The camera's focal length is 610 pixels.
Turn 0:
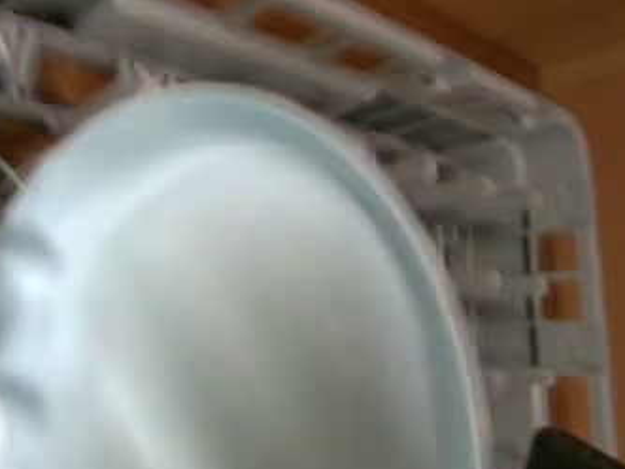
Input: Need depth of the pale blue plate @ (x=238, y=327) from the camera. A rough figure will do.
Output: 7 inches
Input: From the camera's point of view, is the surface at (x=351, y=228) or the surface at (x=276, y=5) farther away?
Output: the surface at (x=276, y=5)
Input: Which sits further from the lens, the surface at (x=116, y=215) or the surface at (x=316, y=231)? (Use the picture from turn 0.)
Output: the surface at (x=116, y=215)
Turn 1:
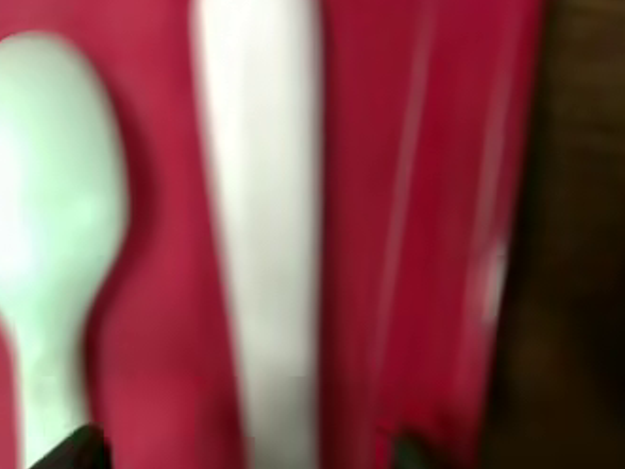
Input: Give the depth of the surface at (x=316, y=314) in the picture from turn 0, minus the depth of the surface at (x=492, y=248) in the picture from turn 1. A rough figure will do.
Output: 2 inches
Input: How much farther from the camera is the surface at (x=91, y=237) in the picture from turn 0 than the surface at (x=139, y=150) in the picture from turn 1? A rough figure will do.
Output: 3 inches
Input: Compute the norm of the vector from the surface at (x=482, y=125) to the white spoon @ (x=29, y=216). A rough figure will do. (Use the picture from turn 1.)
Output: 3 inches
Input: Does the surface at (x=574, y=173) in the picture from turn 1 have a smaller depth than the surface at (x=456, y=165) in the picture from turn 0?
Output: yes
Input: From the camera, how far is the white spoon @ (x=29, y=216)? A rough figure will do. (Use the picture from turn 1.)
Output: 4 inches
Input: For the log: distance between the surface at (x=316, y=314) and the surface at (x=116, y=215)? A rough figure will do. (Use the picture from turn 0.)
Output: 3 inches
